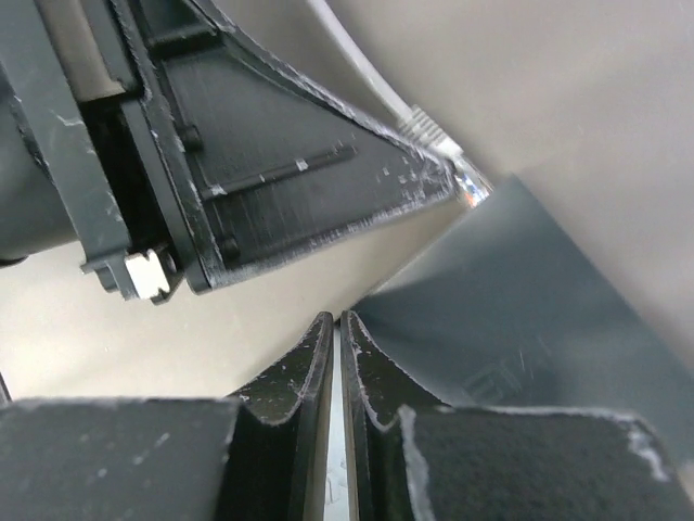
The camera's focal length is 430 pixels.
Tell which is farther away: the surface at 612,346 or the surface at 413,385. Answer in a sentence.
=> I'd go with the surface at 612,346.
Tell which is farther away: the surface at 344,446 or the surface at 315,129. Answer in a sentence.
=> I'd go with the surface at 344,446.
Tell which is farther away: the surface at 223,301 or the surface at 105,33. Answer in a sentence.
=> I'd go with the surface at 223,301.
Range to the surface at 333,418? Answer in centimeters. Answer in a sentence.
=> The camera is 18.0 cm from the surface at 333,418.
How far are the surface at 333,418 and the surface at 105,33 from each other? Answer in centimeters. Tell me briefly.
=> Roughly 15.3 cm.
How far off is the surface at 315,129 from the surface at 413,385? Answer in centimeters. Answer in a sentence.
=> The distance is about 7.4 cm.
